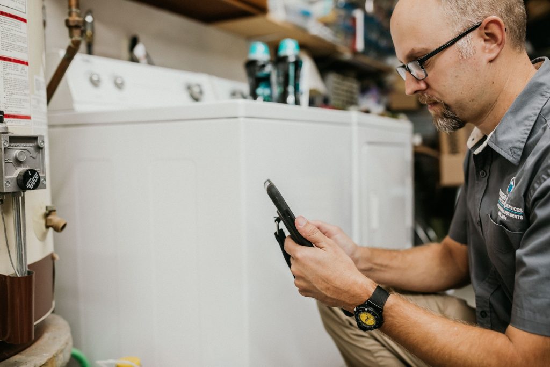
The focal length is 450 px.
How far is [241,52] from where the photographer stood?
238cm

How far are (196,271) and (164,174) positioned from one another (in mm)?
252

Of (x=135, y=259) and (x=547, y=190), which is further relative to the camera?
(x=135, y=259)

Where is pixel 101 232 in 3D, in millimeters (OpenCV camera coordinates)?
(-484, 136, 1267)

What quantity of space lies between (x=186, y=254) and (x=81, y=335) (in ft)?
1.64

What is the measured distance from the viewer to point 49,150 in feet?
4.18

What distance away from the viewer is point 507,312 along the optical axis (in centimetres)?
112

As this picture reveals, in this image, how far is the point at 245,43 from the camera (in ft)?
7.86

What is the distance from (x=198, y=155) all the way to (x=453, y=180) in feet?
7.58

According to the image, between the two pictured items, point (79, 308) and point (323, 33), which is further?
point (323, 33)

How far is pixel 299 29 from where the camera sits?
2.24 metres

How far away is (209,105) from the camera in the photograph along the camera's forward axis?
1056 millimetres

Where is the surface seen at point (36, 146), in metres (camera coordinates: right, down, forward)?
(-0.48, -0.07, 0.92)

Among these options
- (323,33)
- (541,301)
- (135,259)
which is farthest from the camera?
(323,33)

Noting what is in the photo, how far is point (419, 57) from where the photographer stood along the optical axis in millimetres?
1086

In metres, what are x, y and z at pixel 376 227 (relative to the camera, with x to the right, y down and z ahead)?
(0.39, 0.17, 1.75)

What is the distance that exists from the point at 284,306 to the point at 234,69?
1476 mm

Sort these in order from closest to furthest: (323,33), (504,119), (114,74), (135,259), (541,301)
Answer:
(541,301), (504,119), (135,259), (114,74), (323,33)

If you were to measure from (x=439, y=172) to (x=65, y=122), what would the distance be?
9.09 feet

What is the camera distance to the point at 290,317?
1213 millimetres

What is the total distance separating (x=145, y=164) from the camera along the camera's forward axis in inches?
46.0

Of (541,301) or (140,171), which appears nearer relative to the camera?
(541,301)

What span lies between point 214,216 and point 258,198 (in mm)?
111
